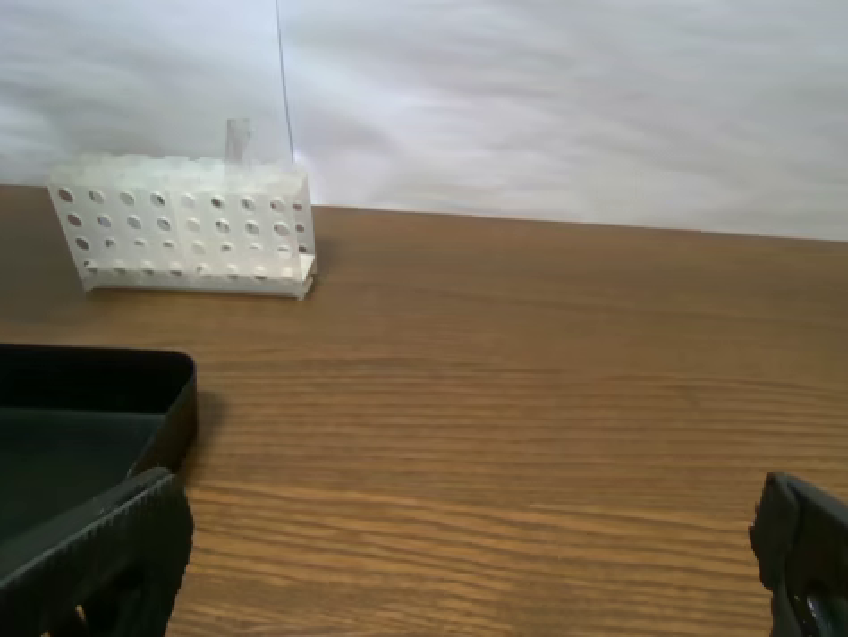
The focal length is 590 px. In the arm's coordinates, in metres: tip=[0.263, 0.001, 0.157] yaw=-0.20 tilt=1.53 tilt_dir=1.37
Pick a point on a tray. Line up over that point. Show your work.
Tray: pixel (25, 450)
Where the gripper would land: below the image
Offset right in the image: about -0.246 m
Offset up in the image: about 0.170 m
Image right, in the arm's axes = (cos(yaw), sin(yaw)) = (cos(-0.20), sin(-0.20)) = (0.980, -0.199)
Image up, in the arm's axes = (-sin(yaw), cos(yaw)) = (0.199, 0.980)
Move = offset right * image right + offset up * image up = -0.246 * (0.980, -0.199) + 0.170 * (0.199, 0.980) = (-0.207, 0.216) m
New position = tip + move = (0.263, 0.001) + (-0.207, 0.216) = (0.056, 0.217) m
Length of the move = sqrt((-0.207)^2 + 0.216^2) = 0.299 m
Lined up to begin with (within 0.02 m)? 0.299 >= 0.02, so no
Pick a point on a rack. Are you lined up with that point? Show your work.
Rack: pixel (188, 222)
Where the gripper would land: below the image
Offset right in the image: about -0.217 m
Offset up in the image: about 0.348 m
Image right, in the arm's axes = (cos(yaw), sin(yaw)) = (cos(-0.20), sin(-0.20)) = (0.980, -0.199)
Image up, in the arm's axes = (-sin(yaw), cos(yaw)) = (0.199, 0.980)
Move = offset right * image right + offset up * image up = -0.217 * (0.980, -0.199) + 0.348 * (0.199, 0.980) = (-0.143, 0.384) m
New position = tip + move = (0.263, 0.001) + (-0.143, 0.384) = (0.120, 0.385) m
Length of the move = sqrt((-0.143)^2 + 0.384^2) = 0.410 m
Lined up (within 0.02 m)? 0.410 >= 0.02, so no
